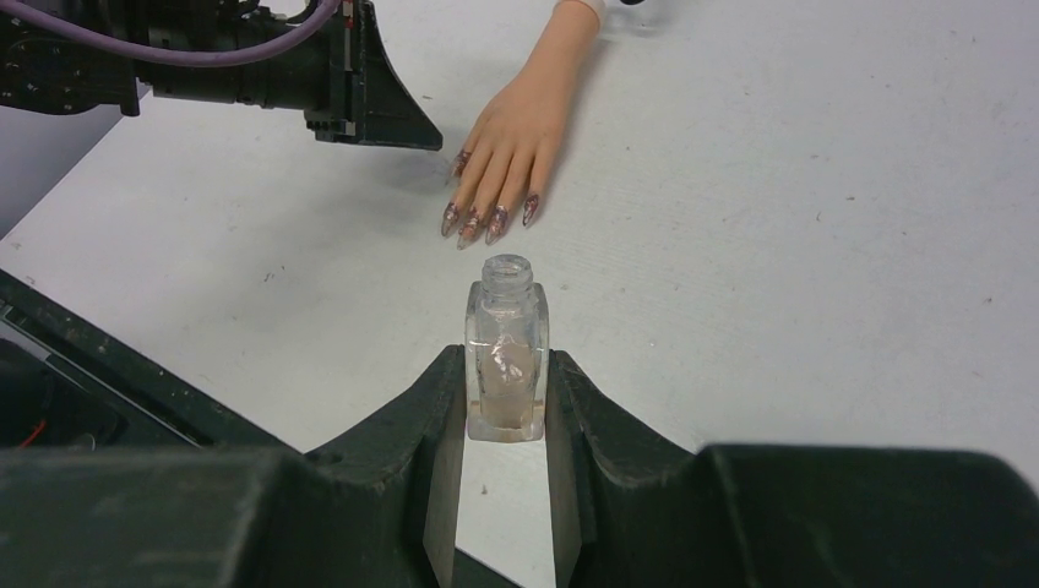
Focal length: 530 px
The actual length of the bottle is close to two inches.
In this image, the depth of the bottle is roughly five inches.
